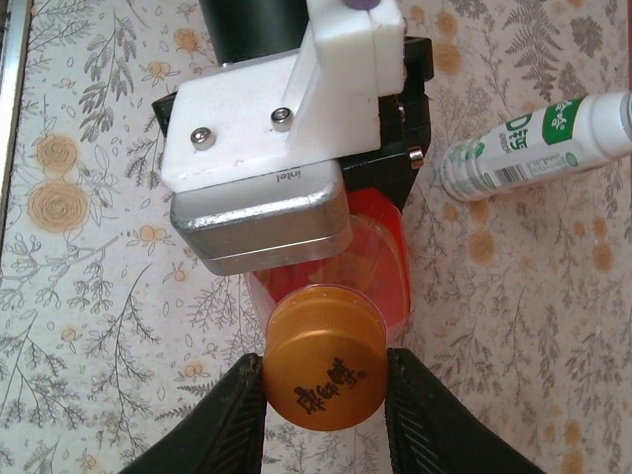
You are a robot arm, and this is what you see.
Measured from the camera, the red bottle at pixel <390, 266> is 126 millimetres away.
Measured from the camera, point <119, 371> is 296 millimetres away.
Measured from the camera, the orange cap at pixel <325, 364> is 88 millimetres away.
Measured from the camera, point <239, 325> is 332 millimetres away.
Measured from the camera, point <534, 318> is 452 millimetres away.
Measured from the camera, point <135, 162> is 312 millimetres away.
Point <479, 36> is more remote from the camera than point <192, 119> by 356 millimetres.
